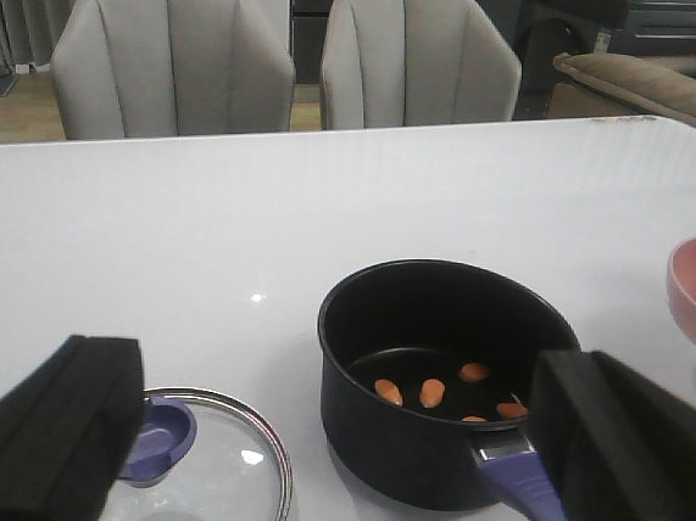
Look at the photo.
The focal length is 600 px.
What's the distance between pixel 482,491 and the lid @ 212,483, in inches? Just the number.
7
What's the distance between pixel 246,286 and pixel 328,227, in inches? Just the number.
6
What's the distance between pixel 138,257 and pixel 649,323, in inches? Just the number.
19
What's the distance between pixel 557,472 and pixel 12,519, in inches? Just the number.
3
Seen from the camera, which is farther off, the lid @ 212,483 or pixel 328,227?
pixel 328,227
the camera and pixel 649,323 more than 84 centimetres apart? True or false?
false
